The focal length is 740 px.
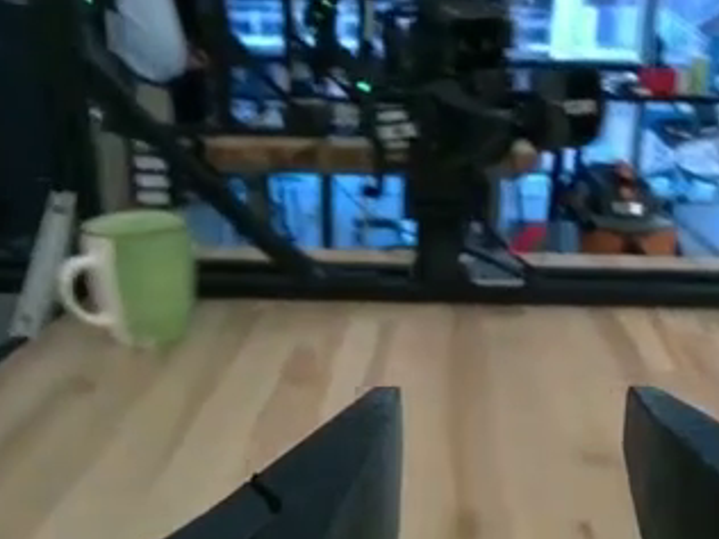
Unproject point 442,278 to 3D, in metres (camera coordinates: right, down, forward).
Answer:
(0.087, 0.010, 0.761)

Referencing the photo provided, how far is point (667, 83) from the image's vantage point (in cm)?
404.8

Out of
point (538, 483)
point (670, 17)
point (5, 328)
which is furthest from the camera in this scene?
point (670, 17)

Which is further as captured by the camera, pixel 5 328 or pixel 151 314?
pixel 5 328

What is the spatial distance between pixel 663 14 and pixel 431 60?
3966 millimetres

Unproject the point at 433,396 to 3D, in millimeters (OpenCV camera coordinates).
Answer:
(58, 98, 568)

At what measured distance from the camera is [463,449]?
1.617ft

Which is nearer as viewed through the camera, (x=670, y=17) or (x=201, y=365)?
(x=201, y=365)

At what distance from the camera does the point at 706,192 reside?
13.613ft

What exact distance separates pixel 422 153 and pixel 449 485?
0.238 m

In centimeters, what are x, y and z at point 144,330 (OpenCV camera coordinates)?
(-18.1, 5.4, 66.3)

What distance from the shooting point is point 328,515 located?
0.222 feet

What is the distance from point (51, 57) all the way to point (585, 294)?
55.8cm

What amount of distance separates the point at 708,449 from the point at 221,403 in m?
0.511

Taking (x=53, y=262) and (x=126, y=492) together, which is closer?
(x=126, y=492)

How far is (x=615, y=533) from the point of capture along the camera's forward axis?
400mm

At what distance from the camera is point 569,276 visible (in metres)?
0.788

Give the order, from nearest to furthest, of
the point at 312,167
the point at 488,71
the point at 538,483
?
the point at 538,483, the point at 488,71, the point at 312,167

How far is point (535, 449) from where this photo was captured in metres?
0.489

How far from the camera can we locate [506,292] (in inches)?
29.81

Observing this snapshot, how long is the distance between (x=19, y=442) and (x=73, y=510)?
10.1 cm

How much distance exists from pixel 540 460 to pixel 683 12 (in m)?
4.152

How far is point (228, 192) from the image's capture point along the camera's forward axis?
0.786m
